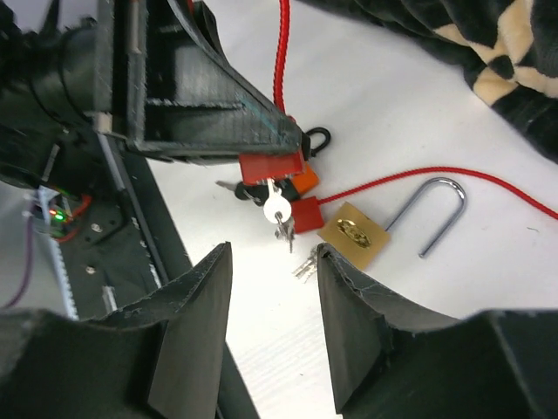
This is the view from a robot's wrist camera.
Roughly how far is the spot at pixel (502,72) from the spot at pixel (517,306) in the actual scene?
8.1 inches
Which is closer: the spot at pixel (210,131), the spot at pixel (303,59)?
the spot at pixel (210,131)
I want to know how far the spot at pixel (370,319) is from the camera.
2.7 inches
Quick one: depth of the spot at pixel (517,306)?
11.4 inches
Please tell me the depth of the spot at pixel (342,347) as seen from the camera.
3.5 inches
How much distance separates the camera from the spot at pixel (441,206)?
13.0 inches
How distant is the spot at pixel (210,131) from the spot at pixel (342,347)?
4.9 inches
